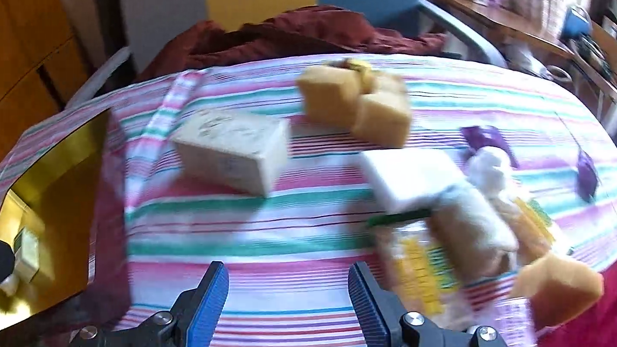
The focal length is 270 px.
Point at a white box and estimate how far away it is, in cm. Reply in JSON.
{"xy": [233, 149], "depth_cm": 20.7}
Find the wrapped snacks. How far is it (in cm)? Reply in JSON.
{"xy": [418, 268], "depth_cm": 15.9}
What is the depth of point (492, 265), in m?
0.136
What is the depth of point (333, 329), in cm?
16.0
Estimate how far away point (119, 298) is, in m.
0.171
